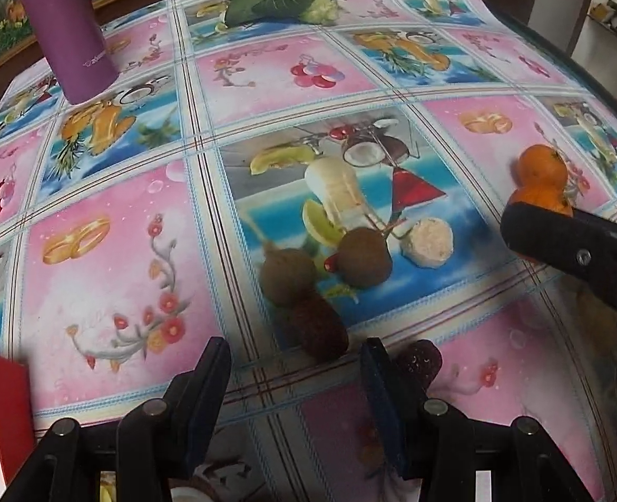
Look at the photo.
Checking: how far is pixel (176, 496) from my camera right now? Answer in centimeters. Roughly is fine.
10 cm
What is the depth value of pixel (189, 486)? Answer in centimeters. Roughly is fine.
10 cm
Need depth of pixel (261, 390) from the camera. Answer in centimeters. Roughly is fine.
12 cm
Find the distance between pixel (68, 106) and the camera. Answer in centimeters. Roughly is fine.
24 cm
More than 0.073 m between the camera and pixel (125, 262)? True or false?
true
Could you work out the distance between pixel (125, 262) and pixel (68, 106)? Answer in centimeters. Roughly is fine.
24 cm
